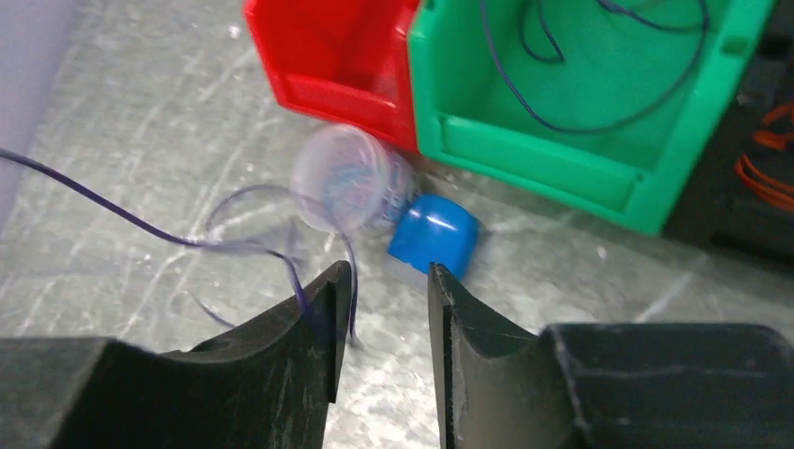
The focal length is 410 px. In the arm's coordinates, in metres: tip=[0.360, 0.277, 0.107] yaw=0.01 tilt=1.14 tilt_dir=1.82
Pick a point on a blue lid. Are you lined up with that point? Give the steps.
Blue lid: at (433, 238)
Going straight down, the gripper lands at: (470, 286)
Error right in the picture: about -0.013 m
Error up in the picture: about 0.025 m
Picture right, in the arm's axes = (cos(yaw), sin(yaw)) = (cos(0.01), sin(0.01)) = (1.000, 0.010)
Picture up, in the arm's axes = (-sin(yaw), cos(yaw)) = (-0.010, 1.000)
Move = error right * picture right + error up * picture up = -0.013 * (1.000, 0.010) + 0.025 * (-0.010, 1.000) = (-0.013, 0.025) m
New position = tip + move = (0.360, 0.277) + (-0.013, 0.025) = (0.347, 0.302) m
Distance to move = sqrt((-0.013)^2 + 0.025^2) = 0.028 m
Lined up (within 0.02 m)? 0.028 >= 0.02, so no
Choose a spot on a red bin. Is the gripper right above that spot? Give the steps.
Red bin: at (331, 47)
Going straight down, the gripper lands at: (470, 286)
Error right in the picture: about -0.091 m
Error up in the picture: about 0.170 m
Picture right, in the arm's axes = (cos(yaw), sin(yaw)) = (cos(0.01), sin(0.01)) = (1.000, 0.010)
Picture up, in the arm's axes = (-sin(yaw), cos(yaw)) = (-0.010, 1.000)
Move = error right * picture right + error up * picture up = -0.091 * (1.000, 0.010) + 0.170 * (-0.010, 1.000) = (-0.093, 0.169) m
New position = tip + move = (0.360, 0.277) + (-0.093, 0.169) = (0.267, 0.446) m
Distance to move = sqrt((-0.093)^2 + 0.169^2) = 0.193 m
Lined up (within 0.02 m)? 0.193 >= 0.02, so no
